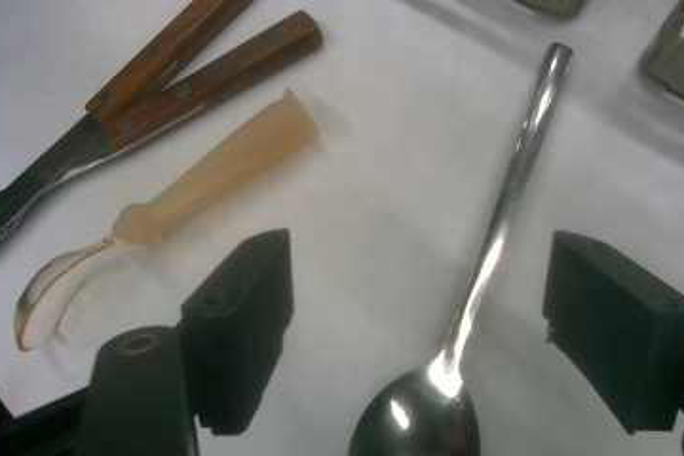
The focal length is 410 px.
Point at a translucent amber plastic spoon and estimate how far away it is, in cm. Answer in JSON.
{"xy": [280, 128], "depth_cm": 15.0}
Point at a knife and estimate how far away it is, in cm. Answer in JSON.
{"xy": [133, 109], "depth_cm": 16.8}
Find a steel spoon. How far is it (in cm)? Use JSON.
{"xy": [418, 418], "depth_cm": 11.9}
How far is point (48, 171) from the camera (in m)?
0.166
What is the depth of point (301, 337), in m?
0.142
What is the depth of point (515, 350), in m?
0.133
